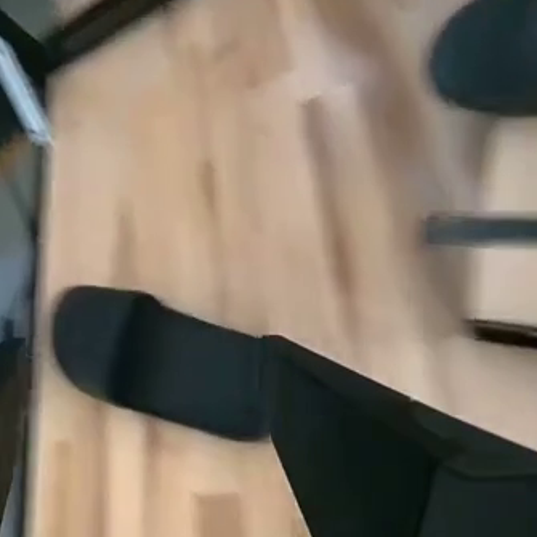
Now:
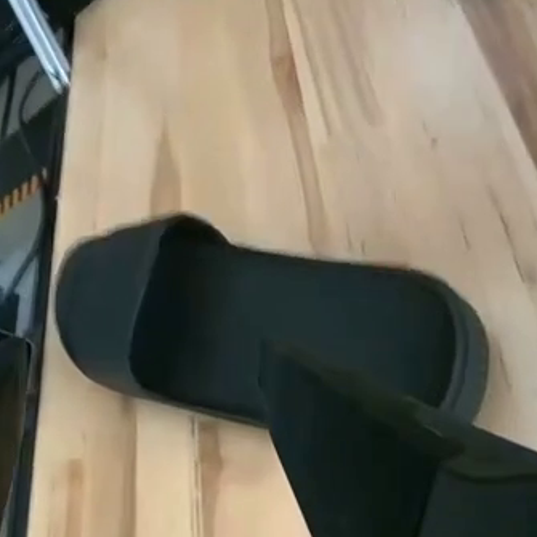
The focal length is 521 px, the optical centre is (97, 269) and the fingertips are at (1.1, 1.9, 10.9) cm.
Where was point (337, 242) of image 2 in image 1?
[234, 312]
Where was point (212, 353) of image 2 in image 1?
[154, 379]
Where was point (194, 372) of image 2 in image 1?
[142, 390]
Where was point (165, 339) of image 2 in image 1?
[126, 368]
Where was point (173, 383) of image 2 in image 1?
[130, 396]
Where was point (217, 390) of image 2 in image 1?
[156, 402]
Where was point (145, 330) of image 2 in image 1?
[114, 365]
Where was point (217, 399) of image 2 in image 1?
[156, 408]
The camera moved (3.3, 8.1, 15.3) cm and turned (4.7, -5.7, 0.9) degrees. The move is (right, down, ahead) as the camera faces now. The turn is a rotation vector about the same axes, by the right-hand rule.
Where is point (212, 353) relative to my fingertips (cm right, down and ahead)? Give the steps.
In image 1: (154, 379)
Lens distortion: small
With the camera's turn undone = (154, 379) rotated by (-4.7, 5.7, -0.9) degrees = (211, 425)
Shift in y = 425 - 353 = 72 px
Pixels from centre = 425 - 269 = 156 px
Depth = (focal length · move down - pixels from centre · move ahead) / shift = (521 · 8.1 - 156 · 15.3) / 72 = (4220.1 - 2386.8) / 72 = 1833.3 / 72 = 25.5 cm
Right of the camera = (x - centre x) · depth / focal length = (212 - 97) · 25.5 / 521 = 5.6 cm
Down from the camera = (y - centre y) · depth / focal length = (353 - 269) · 25.5 / 521 = 4.1 cm
From the fingertips = (right, down, depth) - fingertips = (5.6, 4.1, 25.5) - (1.1, 1.9, 10.9) = (4.5, 2.2, 14.6) cm
If I closed now, would that point be between the fingertips? no
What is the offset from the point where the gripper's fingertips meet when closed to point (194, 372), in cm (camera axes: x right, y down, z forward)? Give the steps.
In image 1: (142, 390)
Lens distortion: small
With the camera's turn undone = (142, 390) rotated by (-4.7, 5.7, -0.9) degrees = (199, 437)
Shift in y = 437 - 372 = 65 px
Pixels from centre = 437 - 269 = 168 px
Depth = (focal length · move down - pixels from centre · move ahead) / shift = (521 · 8.1 - 168 · 15.3) / 65 = (4220.1 - 2570.4) / 65 = 1649.7 / 65 = 25.4 cm
Right of the camera = (x - centre x) · depth / focal length = (194 - 97) · 25.4 / 521 = 4.7 cm
Down from the camera = (y - centre y) · depth / focal length = (372 - 269) · 25.4 / 521 = 5.0 cm
From the fingertips = (right, down, depth) - fingertips = (4.7, 5.0, 25.4) - (1.1, 1.9, 10.9) = (3.6, 3.1, 14.5) cm
If I closed now, would that point be between the fingertips? no
